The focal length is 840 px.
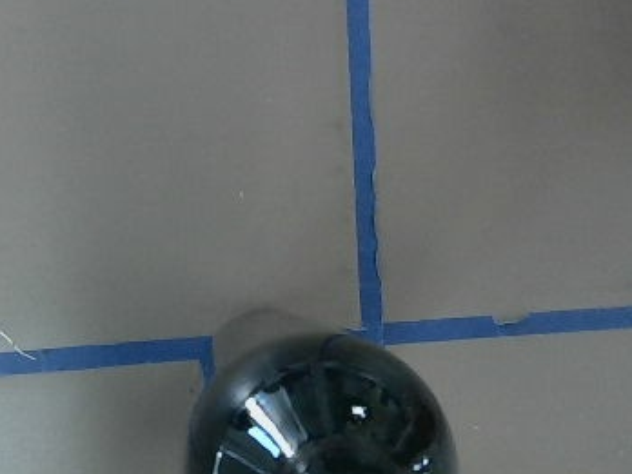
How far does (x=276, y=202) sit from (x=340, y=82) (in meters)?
0.059

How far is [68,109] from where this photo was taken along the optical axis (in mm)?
354

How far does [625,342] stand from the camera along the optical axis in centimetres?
38.9

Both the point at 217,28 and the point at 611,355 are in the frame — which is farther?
the point at 611,355

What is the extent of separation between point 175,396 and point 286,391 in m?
0.164

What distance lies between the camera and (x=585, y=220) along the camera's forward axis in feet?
1.268

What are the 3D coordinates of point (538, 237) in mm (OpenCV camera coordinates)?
(99, 0, 383)

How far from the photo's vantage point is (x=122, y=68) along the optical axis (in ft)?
1.174

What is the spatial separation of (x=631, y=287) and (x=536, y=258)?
4.6cm

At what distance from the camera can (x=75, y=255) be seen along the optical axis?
353mm

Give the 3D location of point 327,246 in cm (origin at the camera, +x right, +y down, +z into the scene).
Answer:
(0.5, 0.4, 36.9)

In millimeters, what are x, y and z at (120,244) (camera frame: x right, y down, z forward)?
(-84, 3, 356)

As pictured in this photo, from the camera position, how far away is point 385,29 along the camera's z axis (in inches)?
14.75

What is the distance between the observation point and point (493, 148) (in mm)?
381

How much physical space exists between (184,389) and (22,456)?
75 millimetres

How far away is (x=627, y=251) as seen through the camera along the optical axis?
0.389 metres

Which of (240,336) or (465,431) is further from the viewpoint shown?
(465,431)

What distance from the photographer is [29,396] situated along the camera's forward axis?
0.349 metres

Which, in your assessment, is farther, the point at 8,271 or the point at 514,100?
the point at 514,100

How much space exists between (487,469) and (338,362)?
192mm

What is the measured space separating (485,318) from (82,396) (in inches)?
7.12
